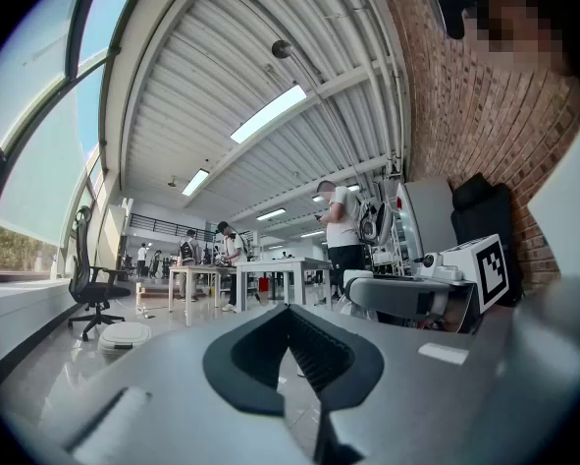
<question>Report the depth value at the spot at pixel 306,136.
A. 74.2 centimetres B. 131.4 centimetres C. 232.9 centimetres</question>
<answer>C. 232.9 centimetres</answer>
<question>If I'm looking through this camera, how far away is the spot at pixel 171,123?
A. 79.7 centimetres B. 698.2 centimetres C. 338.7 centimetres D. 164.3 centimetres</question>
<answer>D. 164.3 centimetres</answer>
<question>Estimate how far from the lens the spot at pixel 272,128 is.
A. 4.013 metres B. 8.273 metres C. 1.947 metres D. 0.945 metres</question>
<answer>C. 1.947 metres</answer>
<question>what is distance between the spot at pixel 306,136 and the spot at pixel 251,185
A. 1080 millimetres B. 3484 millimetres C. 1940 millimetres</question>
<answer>C. 1940 millimetres</answer>
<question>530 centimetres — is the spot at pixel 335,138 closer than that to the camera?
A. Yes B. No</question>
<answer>A. Yes</answer>
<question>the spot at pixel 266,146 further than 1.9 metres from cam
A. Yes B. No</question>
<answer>A. Yes</answer>
